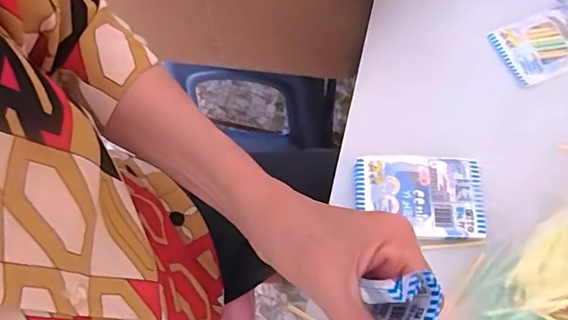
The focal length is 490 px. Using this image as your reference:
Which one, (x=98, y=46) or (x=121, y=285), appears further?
(x=98, y=46)

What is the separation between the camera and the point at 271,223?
0.271m

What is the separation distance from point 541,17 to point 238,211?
379 mm

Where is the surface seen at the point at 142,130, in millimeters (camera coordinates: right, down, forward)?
(-95, -20, 327)

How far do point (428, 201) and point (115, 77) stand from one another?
263mm

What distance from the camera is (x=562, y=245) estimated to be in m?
0.371

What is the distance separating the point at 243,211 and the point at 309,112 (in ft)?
2.253

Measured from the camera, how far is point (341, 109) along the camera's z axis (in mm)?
1213

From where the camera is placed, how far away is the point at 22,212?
9.41 inches

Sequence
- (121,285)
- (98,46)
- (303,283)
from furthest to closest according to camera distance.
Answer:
(98,46), (121,285), (303,283)

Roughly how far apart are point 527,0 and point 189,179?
0.405 meters

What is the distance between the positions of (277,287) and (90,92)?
0.811 meters

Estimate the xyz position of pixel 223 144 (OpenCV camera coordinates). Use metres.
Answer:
(-0.039, -0.010, 0.312)

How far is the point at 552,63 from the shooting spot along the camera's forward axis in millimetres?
468

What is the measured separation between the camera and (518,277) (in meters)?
0.365

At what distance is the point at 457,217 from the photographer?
402mm

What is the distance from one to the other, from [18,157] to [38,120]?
0.070ft

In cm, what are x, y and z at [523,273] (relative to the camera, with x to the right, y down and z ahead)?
(18.2, 8.6, 36.4)

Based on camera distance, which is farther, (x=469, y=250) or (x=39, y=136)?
(x=469, y=250)

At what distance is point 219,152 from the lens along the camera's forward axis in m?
0.307

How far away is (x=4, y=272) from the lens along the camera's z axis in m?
0.220

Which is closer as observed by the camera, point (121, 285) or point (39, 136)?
point (39, 136)

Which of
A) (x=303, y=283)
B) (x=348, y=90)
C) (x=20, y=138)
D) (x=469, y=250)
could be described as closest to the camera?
(x=20, y=138)
